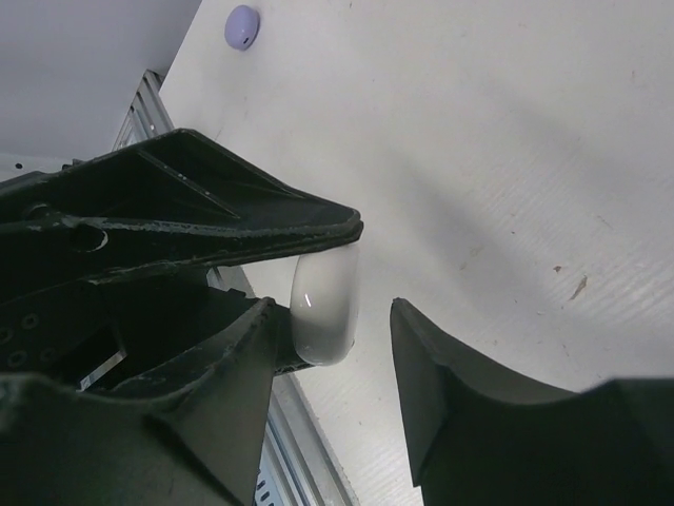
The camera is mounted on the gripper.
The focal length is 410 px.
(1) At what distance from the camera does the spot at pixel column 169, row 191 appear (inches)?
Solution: 5.6 inches
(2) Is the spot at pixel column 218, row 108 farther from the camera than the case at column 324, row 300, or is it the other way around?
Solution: the spot at pixel column 218, row 108
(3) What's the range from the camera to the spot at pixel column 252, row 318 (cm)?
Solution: 11.6 centimetres
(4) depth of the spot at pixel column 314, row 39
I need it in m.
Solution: 0.411 metres
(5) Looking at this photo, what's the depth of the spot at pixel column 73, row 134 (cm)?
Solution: 70.4 centimetres
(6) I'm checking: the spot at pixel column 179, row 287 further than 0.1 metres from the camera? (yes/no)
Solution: yes
